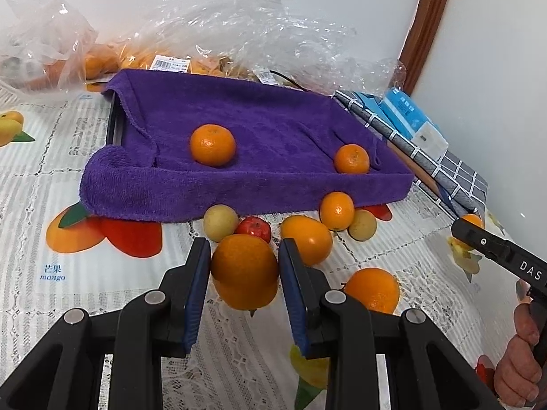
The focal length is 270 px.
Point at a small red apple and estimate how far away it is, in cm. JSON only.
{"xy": [252, 225], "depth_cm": 18.1}
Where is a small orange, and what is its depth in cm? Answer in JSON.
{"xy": [212, 143], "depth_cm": 22.7}
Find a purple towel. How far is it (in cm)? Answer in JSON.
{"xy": [288, 134], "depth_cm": 33.7}
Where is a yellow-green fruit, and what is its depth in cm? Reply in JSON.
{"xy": [313, 371], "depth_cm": 12.0}
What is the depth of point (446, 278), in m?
0.206
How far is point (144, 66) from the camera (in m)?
0.367
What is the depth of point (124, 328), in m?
0.061
